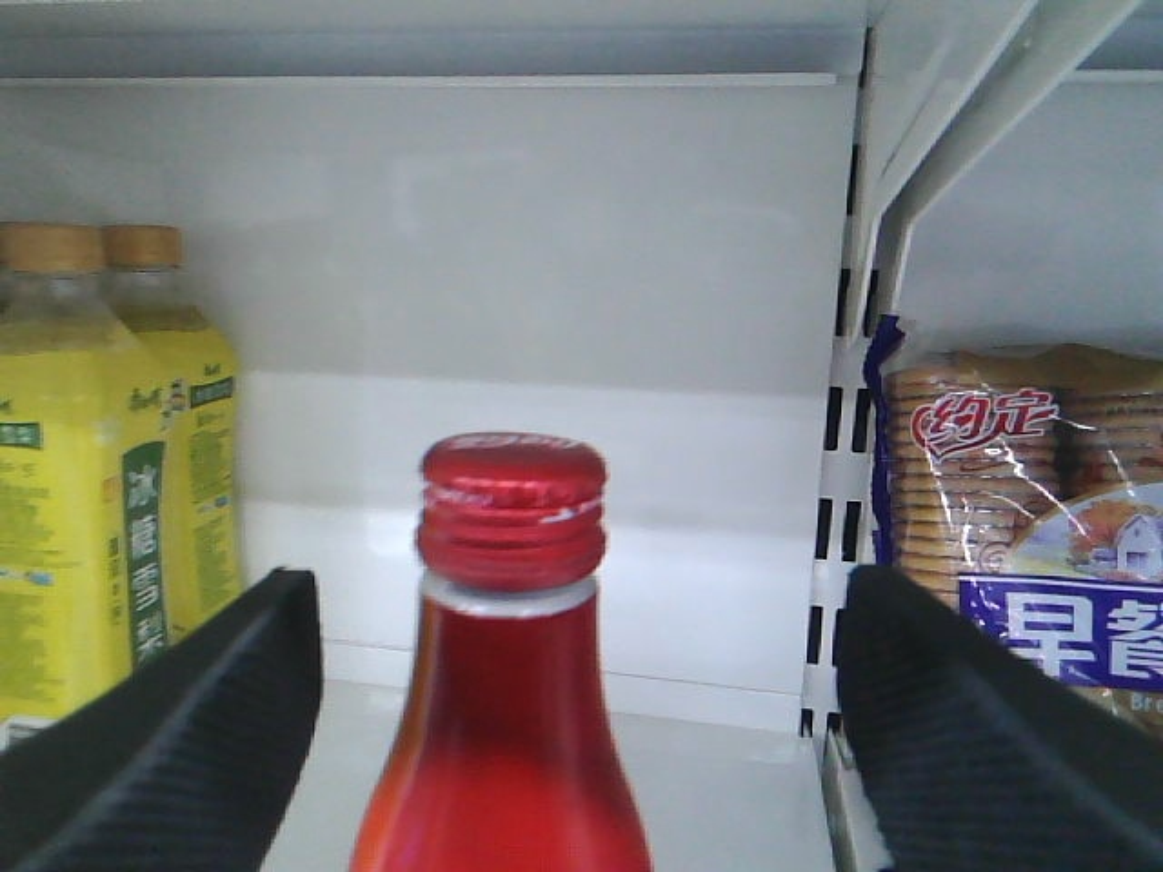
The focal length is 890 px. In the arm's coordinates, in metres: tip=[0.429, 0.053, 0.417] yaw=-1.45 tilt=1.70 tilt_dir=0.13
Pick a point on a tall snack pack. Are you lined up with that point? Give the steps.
Tall snack pack: pixel (142, 286)
Spot straight below the gripper: (580, 783)
Gap right in the image ~ -0.182 m
Gap up in the image ~ 0.270 m
Image right, in the arm's axes = (cos(yaw), sin(yaw)) = (cos(-1.45), sin(-1.45)) = (0.121, -0.993)
Image up, in the arm's axes = (-sin(yaw), cos(yaw)) = (0.993, 0.121)
Move = gap right * image right + gap up * image up = -0.182 * (0.121, -0.993) + 0.270 * (0.993, 0.121) = (0.246, 0.213) m
New position = tip + move = (0.429, 0.053) + (0.246, 0.213) = (0.675, 0.266) m
Length of the move = sqrt(0.246**2 + 0.213**2) = 0.325 m
Lined up (within 0.02 m)? 0.325 >= 0.02, so no
